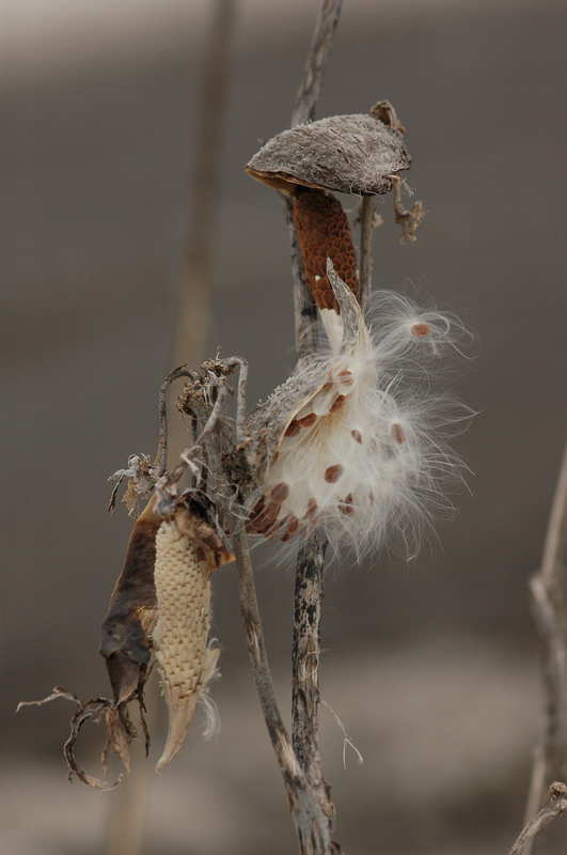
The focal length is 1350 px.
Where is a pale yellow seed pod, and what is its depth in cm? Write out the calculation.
Location: (185, 619)
Opposite edges: (166, 764), (189, 514)
Size in the image = √((189 - 166)² + (764 - 514)²) = 251 px
True size ≈ 7.8 cm
Depth = focal length · true size / size in the image = 1350 · 7.8 / 251 = 42.0 cm
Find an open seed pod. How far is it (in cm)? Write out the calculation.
Location: (333, 156)
Opposite edges: (248, 165), (406, 150)
Size in the image = √((406 - 248)² + (165 - 150)²) = 159 px
True size ≈ 5.2 cm
Depth = focal length · true size / size in the image = 1350 · 5.2 / 159 = 44.2 cm
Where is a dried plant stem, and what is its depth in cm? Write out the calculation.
Location: (306, 656)
Opposite edges: (311, 780), (315, 532)
Size in the image = √((315 - 311)² + (780 - 532)²) = 248 px
True size ≈ 8.3 cm
Depth = focal length · true size / size in the image = 1350 · 8.3 / 248 = 45.2 cm
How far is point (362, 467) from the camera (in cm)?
45.7
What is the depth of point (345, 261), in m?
0.458
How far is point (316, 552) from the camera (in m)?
0.462
